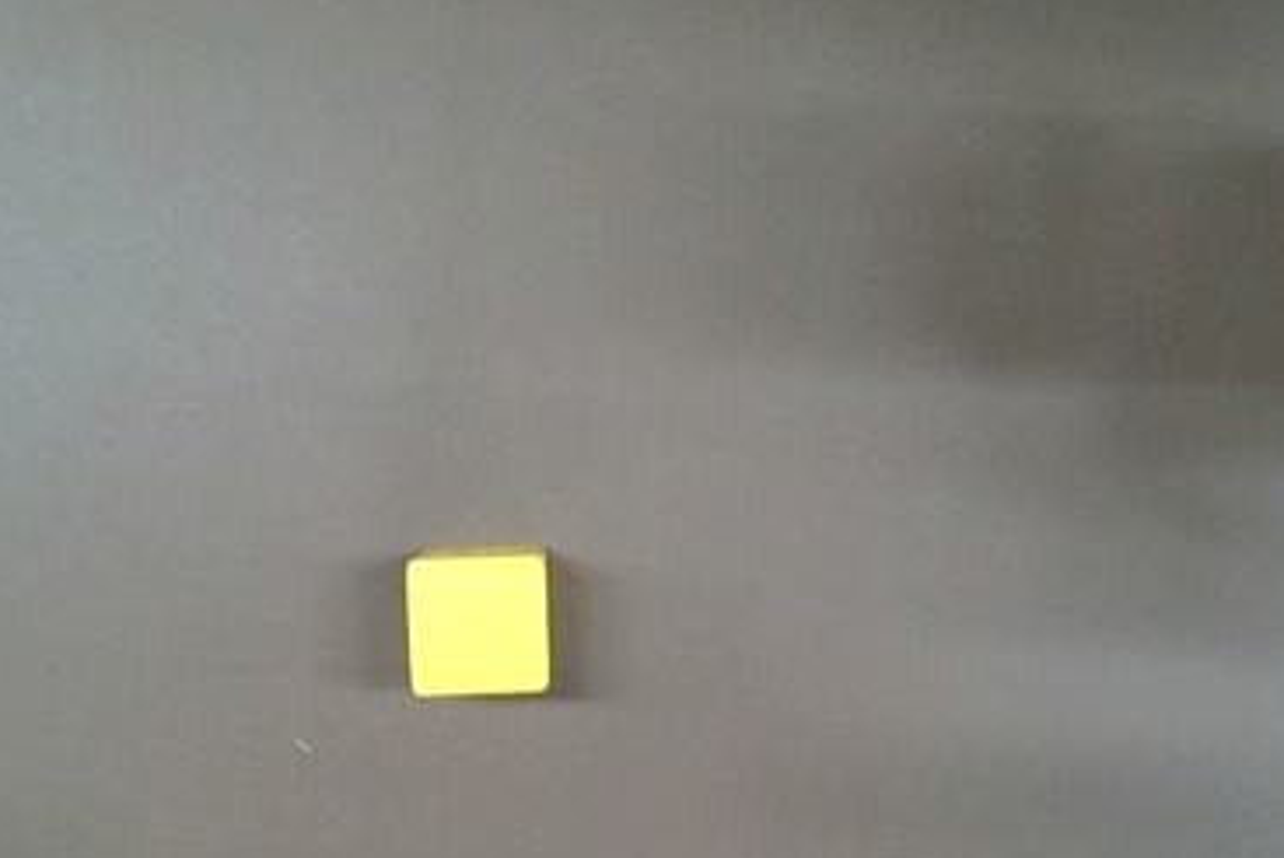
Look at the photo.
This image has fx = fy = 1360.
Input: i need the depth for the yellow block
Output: The camera is 19.1 inches from the yellow block.
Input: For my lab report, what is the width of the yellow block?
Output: Looks like 1.9 inches.
